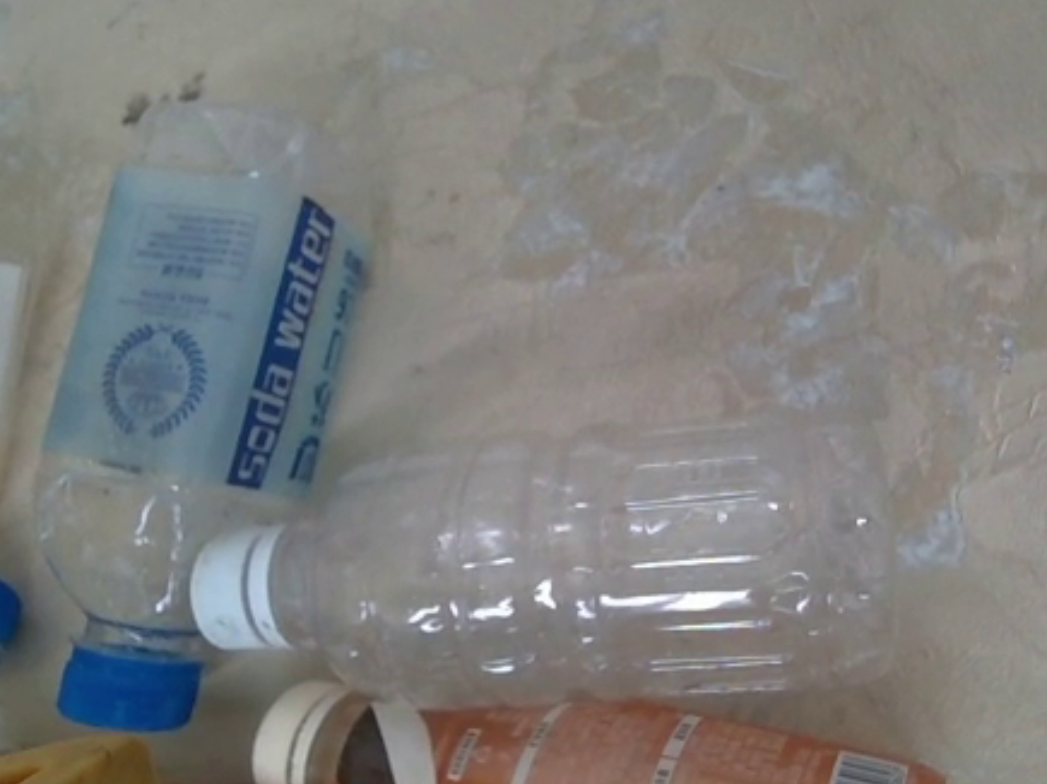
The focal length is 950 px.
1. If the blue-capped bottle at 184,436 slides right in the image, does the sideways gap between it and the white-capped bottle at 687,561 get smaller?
yes
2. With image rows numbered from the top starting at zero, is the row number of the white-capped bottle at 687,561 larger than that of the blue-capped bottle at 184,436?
yes
